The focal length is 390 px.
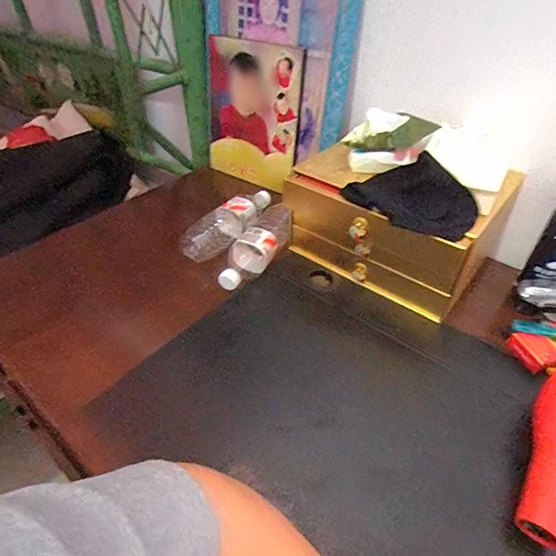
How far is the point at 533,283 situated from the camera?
630 mm

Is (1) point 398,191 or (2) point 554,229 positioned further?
(2) point 554,229

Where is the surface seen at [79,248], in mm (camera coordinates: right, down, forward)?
(-459, -67, 903)

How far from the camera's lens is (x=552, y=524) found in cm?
37.5

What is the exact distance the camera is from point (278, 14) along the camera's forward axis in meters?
0.766

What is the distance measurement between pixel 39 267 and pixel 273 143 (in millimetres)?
599

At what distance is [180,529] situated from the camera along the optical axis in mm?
255

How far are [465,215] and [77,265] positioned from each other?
0.843 meters

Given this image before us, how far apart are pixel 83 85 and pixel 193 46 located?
669 mm

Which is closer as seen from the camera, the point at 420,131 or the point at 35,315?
the point at 420,131

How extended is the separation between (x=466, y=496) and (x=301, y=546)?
11.08 inches

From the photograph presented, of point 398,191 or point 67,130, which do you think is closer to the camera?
point 398,191

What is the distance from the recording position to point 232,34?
0.882 m

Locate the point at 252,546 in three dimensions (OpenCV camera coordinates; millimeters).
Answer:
(-20, 203, 295)

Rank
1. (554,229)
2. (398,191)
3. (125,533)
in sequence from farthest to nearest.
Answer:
1. (554,229)
2. (398,191)
3. (125,533)

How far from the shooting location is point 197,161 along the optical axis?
1181 millimetres

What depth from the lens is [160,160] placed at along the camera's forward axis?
1281mm

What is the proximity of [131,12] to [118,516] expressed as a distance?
88.5 cm

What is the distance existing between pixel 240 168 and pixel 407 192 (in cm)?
54.5

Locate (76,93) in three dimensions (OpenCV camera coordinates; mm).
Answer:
(-720, -659, 1390)

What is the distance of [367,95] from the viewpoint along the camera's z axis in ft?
2.476

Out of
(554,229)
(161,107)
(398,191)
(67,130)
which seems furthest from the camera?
(67,130)

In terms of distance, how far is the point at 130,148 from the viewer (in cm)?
118.5
